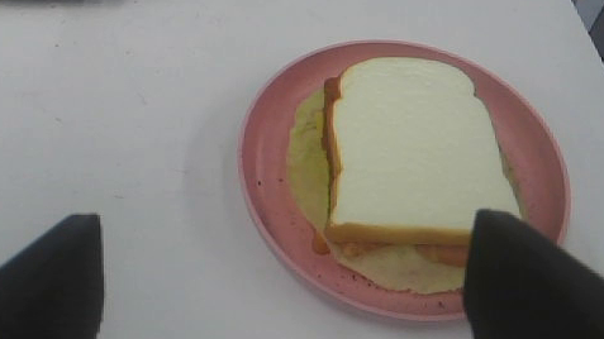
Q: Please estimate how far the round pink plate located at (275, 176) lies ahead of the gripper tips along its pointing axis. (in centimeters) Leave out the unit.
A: 26.8
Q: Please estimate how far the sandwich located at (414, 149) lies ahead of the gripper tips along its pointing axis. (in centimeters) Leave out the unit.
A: 23.9
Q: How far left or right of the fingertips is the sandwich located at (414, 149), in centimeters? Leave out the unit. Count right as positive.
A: 8.2
